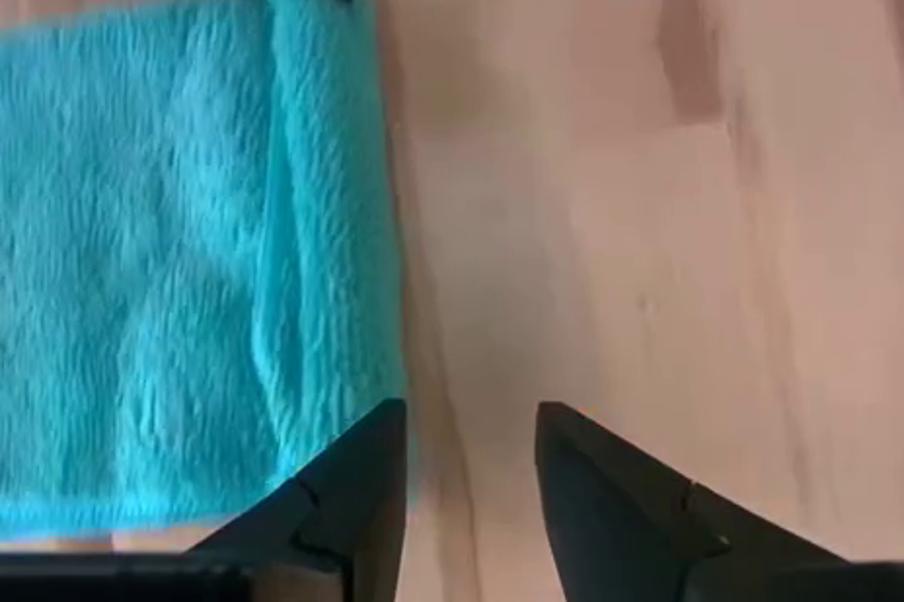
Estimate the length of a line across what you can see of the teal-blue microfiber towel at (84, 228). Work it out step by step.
Actual size ≈ 14.7 cm
Edge pixels: (65, 21), (113, 527)
Size in pixels = sqrt((113 - 65)^2 + (527 - 21)^2) = 508 px
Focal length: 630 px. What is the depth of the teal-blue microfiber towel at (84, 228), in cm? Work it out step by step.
Depth = focal length * actual size / size in pixels = 630 * 14.7 / 508 = 18.2 cm
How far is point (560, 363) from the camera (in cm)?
15.8
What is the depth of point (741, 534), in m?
0.063
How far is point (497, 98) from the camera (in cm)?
16.9
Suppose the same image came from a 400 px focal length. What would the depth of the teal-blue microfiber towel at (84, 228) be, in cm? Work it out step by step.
Depth = focal length * actual size / size in pixels = 400 * 14.7 / 508 = 11.6 cm
